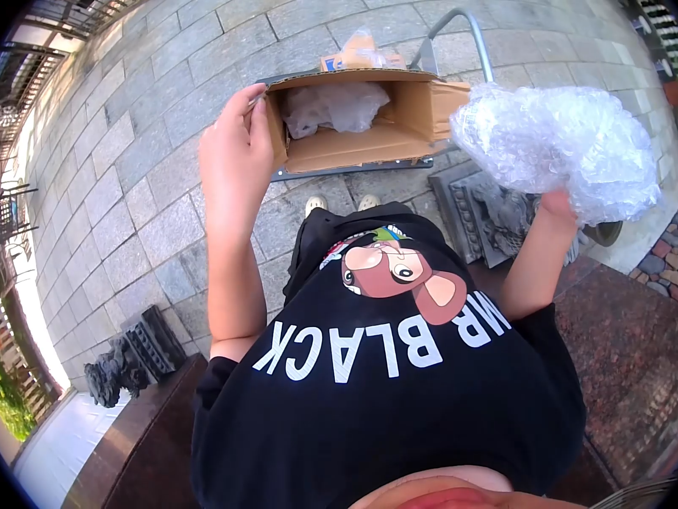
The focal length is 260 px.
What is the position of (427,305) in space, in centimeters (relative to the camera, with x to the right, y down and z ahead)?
(8.7, 5.1, 24.6)

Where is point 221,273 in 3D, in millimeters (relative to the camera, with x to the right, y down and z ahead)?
(-130, 21, 268)

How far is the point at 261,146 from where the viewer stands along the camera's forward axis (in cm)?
22.5

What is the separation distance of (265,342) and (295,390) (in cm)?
6.7

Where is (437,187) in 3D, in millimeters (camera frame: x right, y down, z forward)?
(542, -367, 1337)

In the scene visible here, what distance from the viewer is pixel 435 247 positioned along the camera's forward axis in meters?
0.424

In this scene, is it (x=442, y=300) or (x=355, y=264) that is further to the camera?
(x=355, y=264)

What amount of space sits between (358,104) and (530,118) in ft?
0.961

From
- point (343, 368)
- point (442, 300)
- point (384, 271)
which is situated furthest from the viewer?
point (384, 271)

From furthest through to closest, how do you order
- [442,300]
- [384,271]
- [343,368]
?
1. [384,271]
2. [442,300]
3. [343,368]

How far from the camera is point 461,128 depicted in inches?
7.11

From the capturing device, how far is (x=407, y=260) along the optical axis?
1.083ft

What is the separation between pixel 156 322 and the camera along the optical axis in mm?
1618

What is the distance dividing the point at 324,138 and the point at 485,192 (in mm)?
851

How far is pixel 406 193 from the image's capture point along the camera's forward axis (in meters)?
1.422

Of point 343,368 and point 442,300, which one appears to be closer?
point 343,368

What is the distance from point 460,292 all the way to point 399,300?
67 mm

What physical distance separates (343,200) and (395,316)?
125.1 cm

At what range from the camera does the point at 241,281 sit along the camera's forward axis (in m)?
0.277

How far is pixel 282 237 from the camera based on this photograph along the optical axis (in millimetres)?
1533

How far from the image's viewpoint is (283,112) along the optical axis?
0.362 m

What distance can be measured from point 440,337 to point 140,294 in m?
2.266
